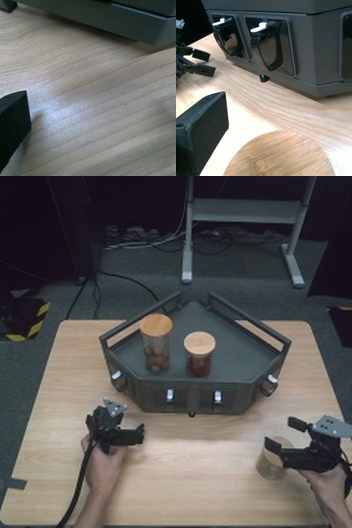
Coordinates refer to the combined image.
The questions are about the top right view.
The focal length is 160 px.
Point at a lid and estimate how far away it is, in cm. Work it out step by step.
Position in the image: (280, 154)
Endpoints: (237, 153), (325, 153)
Size in pixels = 325 - 237 = 88 px
Real size: about 5.8 cm
Depth = focal length * real size / size in pixels = 160 * 5.8 / 88 = 10.5 cm
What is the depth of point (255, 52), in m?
0.209
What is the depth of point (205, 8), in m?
0.302
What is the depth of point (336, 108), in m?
0.226
